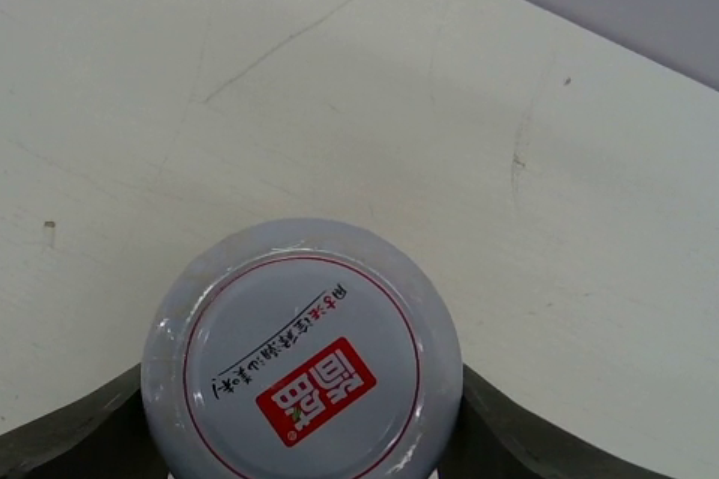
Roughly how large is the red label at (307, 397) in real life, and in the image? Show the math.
Actual size ≈ 2.0 cm
Edge pixels: (272, 423), (362, 359)
Size in pixels = sqrt((362 - 272)^2 + (423 - 359)^2) = 110 px
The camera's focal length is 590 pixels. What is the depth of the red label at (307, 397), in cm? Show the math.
Depth = focal length * actual size / size in pixels = 590 * 2.0 / 110 = 10.7 cm
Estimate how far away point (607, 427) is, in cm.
20.5
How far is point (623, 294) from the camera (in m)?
0.21
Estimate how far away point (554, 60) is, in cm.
23.0
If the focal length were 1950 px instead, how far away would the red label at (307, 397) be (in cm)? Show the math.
Depth = focal length * actual size / size in pixels = 1950 * 2.0 / 110 = 35.5 cm
